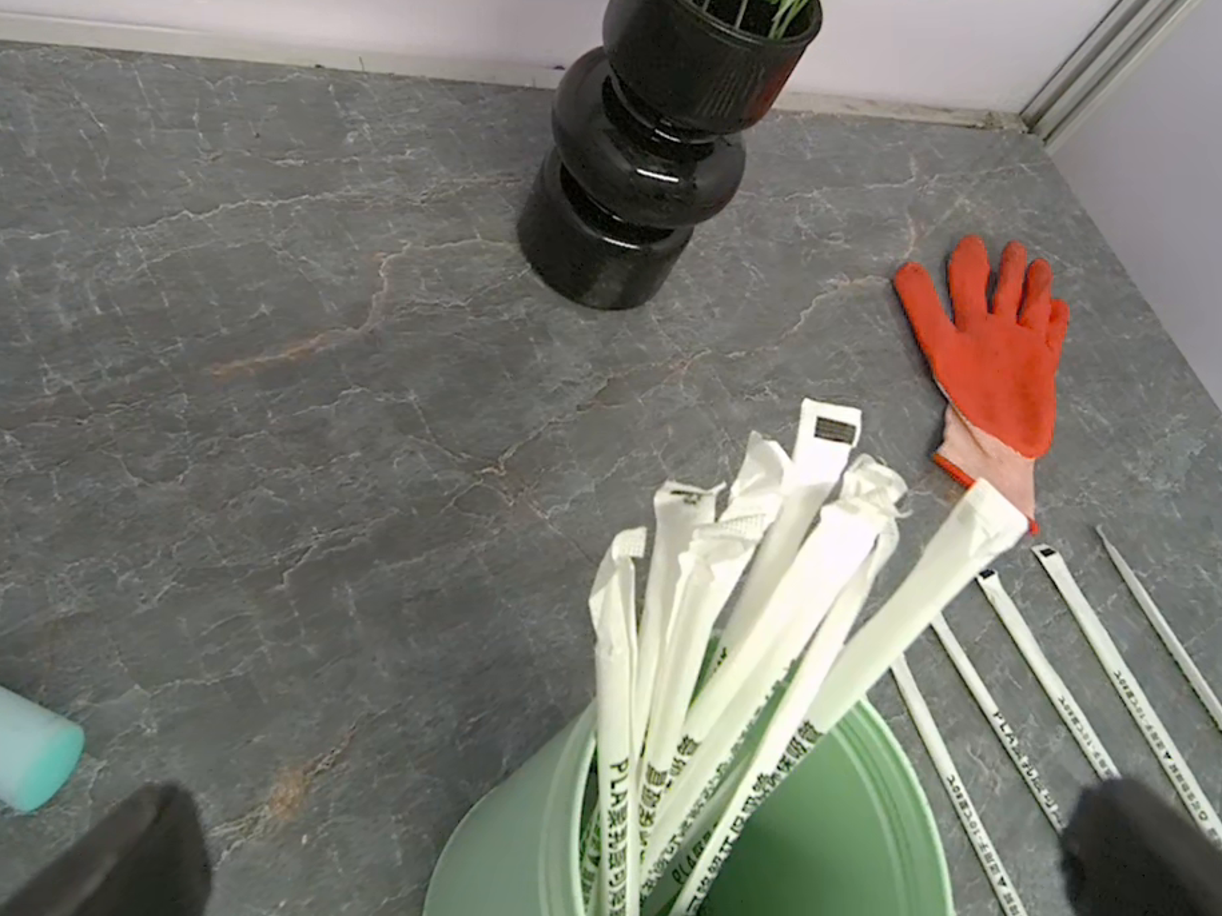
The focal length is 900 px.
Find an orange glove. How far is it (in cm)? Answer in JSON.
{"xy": [995, 350], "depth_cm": 59.8}
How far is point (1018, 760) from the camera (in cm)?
44.4
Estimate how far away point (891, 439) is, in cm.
53.6
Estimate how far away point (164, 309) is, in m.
0.41
